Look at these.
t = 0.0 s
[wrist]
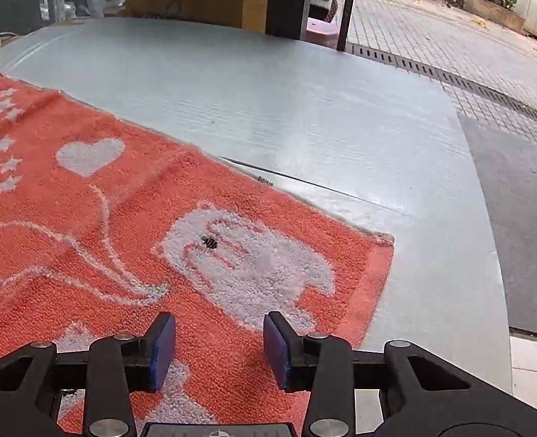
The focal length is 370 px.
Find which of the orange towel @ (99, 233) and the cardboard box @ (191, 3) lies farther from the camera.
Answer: the cardboard box
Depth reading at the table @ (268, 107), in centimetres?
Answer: 33.3 cm
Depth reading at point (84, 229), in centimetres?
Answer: 20.4 cm
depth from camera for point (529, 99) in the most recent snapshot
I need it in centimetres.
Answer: 298.6 cm
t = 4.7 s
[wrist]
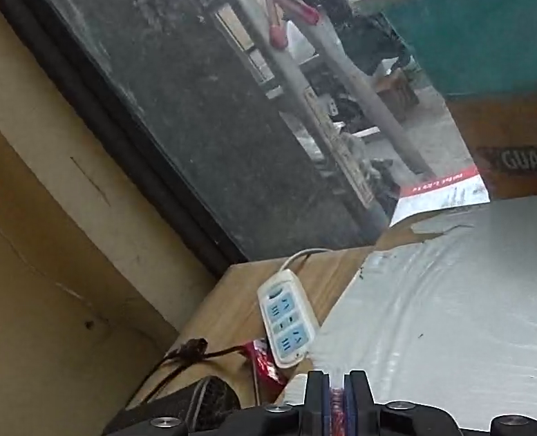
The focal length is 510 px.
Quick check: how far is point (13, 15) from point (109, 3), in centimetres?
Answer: 17.1 cm
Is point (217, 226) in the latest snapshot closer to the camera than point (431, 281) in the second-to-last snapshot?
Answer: no
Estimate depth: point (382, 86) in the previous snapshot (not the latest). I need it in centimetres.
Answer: 41.4 cm
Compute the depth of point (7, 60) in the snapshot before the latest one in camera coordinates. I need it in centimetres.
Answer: 39.1 cm
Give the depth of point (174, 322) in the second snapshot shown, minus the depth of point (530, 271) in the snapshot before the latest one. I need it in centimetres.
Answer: -55.4 cm
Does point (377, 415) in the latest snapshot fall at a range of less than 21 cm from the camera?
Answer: yes
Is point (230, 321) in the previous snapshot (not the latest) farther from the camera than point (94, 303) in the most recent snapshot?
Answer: no
